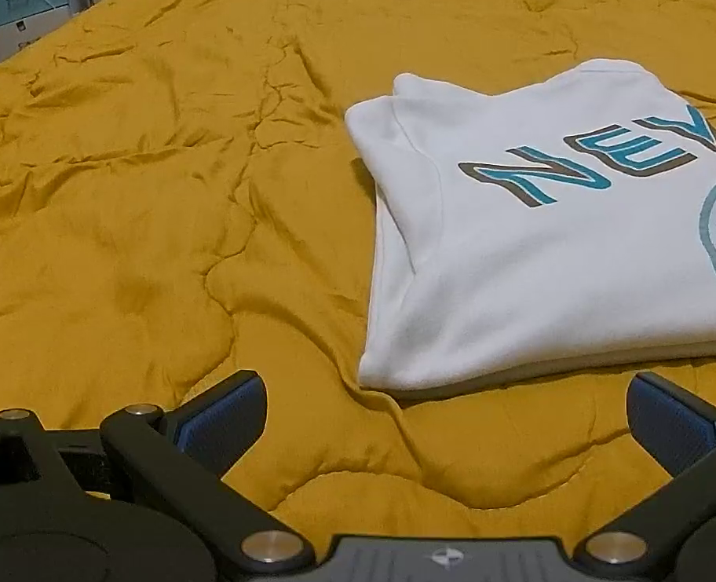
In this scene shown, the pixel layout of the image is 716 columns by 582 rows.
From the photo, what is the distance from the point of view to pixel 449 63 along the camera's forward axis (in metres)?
0.559

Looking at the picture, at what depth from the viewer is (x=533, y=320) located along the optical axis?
9.38 inches

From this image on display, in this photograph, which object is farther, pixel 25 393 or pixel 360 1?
pixel 360 1

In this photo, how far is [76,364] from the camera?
0.291 meters

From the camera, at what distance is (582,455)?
204mm

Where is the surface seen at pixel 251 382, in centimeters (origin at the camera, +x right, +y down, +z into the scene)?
(-2.6, 2.2, 13.7)

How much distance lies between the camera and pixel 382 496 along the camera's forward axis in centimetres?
21.9

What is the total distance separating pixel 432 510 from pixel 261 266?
181 millimetres

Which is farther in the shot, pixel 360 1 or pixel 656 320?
pixel 360 1

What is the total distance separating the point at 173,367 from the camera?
0.283 meters

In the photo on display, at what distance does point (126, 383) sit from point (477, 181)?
0.741ft

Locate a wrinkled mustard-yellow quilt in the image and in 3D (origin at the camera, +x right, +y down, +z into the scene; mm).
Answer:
[208, 122], at (-141, -152, 511)

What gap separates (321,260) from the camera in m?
0.335

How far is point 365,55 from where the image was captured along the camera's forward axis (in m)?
0.600

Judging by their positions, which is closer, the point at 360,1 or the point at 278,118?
the point at 278,118

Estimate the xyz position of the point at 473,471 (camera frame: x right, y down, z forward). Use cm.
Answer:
(4.3, 7.0, 21.4)

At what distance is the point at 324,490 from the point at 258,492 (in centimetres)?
2.8

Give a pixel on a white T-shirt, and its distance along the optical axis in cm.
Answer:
[561,263], 26.1 cm

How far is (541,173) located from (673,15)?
1.653ft
